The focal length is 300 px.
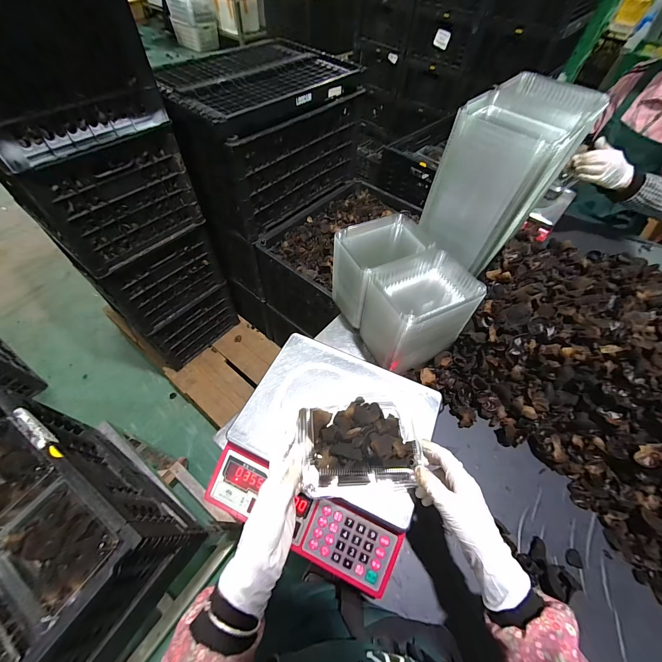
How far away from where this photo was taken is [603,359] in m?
0.517

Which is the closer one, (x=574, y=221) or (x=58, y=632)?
(x=58, y=632)

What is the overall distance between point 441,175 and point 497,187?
109mm

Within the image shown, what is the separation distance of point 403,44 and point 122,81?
6.122ft

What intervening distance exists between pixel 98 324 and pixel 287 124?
1387 mm

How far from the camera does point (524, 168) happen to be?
0.472 metres

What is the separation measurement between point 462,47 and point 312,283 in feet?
5.932

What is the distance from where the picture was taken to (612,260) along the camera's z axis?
2.126 ft

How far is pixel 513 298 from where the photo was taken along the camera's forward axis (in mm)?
615

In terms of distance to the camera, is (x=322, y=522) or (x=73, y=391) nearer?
(x=322, y=522)

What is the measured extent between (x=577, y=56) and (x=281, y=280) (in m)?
2.457

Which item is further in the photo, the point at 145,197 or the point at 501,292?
the point at 145,197

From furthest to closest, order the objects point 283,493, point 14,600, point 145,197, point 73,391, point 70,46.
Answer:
1. point 73,391
2. point 145,197
3. point 70,46
4. point 14,600
5. point 283,493

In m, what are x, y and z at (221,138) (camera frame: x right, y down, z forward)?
(-0.257, -0.451, 0.691)

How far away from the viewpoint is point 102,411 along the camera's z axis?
1.322 m

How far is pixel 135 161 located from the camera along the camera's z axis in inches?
28.87

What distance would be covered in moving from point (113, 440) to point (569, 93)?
125.2cm

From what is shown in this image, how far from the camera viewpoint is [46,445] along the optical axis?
17.90 inches

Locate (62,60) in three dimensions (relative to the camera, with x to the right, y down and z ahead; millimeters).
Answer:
(-502, -505, 552)

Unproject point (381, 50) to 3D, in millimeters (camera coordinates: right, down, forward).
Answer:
(321, -1768, 1863)

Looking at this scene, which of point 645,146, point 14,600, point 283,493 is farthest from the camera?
point 645,146

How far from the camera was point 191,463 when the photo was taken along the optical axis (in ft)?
4.151

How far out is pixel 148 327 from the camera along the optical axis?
3.435 feet
